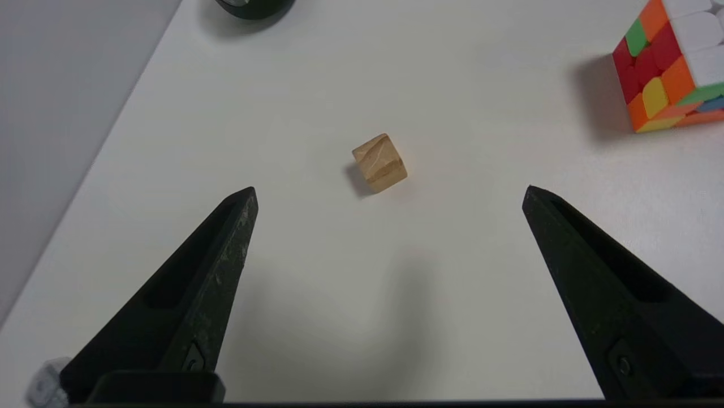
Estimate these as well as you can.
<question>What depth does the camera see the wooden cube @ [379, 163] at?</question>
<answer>About 22.3cm</answer>
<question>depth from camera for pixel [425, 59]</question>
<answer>About 25.8cm</answer>
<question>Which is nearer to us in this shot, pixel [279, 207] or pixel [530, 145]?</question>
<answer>Pixel [530, 145]</answer>
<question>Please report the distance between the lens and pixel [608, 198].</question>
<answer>About 21.2cm</answer>
